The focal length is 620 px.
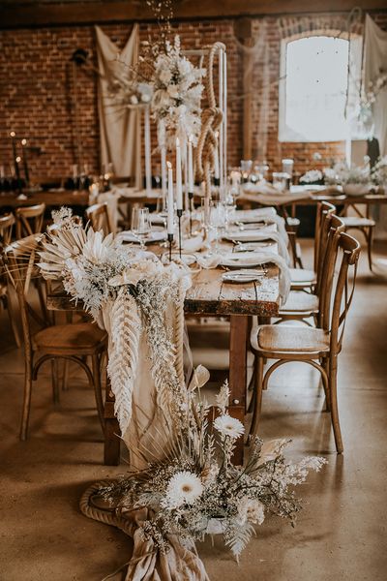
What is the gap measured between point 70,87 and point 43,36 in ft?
2.48

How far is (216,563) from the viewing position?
2.03 meters

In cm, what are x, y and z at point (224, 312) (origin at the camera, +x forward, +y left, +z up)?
(238, -12, -8)

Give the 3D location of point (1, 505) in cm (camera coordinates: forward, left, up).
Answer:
(236, 73, -82)

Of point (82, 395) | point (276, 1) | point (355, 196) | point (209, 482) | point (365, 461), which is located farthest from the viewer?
point (276, 1)

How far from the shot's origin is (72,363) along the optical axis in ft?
12.5

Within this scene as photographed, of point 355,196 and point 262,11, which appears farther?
point 262,11

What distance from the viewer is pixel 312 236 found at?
818 cm

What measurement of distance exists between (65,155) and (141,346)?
7118mm

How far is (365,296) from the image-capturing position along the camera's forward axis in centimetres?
527

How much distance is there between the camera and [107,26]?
8328 mm

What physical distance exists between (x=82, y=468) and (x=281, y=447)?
0.90 meters

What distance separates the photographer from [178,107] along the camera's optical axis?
4281 millimetres

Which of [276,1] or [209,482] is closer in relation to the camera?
[209,482]

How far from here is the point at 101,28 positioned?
8344mm

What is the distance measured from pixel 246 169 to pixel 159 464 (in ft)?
14.6

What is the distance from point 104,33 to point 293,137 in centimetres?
291

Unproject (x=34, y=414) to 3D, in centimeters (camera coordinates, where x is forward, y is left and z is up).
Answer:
(315, 80, -63)

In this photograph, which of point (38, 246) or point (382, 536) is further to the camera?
point (38, 246)

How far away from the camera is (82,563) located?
2.05 m

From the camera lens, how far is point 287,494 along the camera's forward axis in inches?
93.4

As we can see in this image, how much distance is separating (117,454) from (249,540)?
747 millimetres

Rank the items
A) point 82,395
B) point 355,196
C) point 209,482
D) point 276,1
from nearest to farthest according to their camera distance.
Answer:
point 209,482 → point 82,395 → point 355,196 → point 276,1
